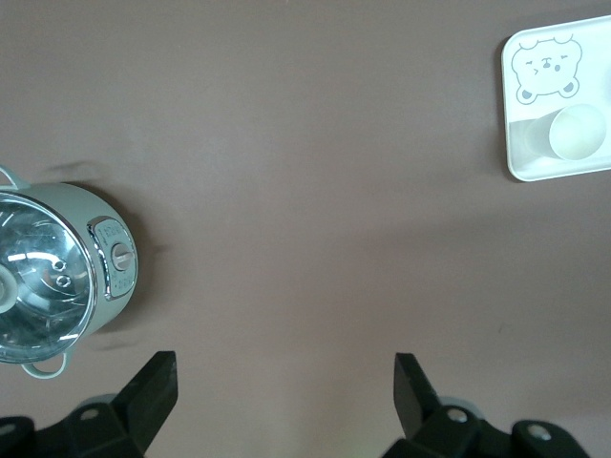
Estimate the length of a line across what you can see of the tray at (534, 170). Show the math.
Actual size ≈ 22.3 cm
Opposite edges: (556, 25), (556, 177)
Size in pixels = 177 - 25 = 152 px
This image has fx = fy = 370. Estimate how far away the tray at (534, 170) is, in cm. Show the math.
Distance from the camera = focal length × actual size / size in pixels = 370 × 22.3 / 152 = 54.3 cm
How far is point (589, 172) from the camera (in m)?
0.577
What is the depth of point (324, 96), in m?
0.567
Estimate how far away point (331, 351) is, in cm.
64.3
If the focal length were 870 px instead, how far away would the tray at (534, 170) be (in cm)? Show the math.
Distance from the camera = focal length × actual size / size in pixels = 870 × 22.3 / 152 = 127.6 cm
